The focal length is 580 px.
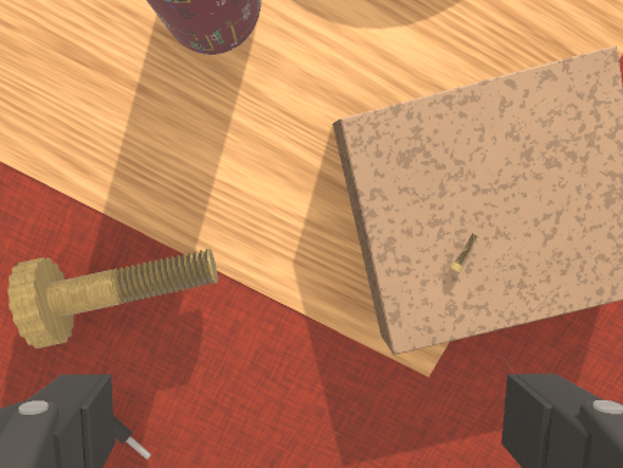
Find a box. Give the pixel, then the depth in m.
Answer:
(504, 189), 0.300 m

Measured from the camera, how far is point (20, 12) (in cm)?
30.8

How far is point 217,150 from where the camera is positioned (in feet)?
1.06

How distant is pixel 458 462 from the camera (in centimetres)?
35.7

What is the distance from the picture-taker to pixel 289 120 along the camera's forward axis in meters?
0.33

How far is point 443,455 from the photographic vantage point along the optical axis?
0.36 metres

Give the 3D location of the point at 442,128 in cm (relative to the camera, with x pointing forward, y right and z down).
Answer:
(29.4, 6.4, -5.1)

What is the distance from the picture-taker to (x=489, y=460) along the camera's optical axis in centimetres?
35.8

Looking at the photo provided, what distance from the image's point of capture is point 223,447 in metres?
0.34

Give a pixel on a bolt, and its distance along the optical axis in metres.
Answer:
(464, 254), 0.298 metres

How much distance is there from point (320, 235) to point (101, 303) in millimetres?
127

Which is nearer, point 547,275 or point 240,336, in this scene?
point 547,275

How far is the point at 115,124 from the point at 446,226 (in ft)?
0.61

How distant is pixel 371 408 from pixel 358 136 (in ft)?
0.54

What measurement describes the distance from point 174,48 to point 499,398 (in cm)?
27.7

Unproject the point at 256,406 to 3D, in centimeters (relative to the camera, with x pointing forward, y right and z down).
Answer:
(34.4, -3.3, 10.5)

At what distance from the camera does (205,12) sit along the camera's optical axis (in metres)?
0.23
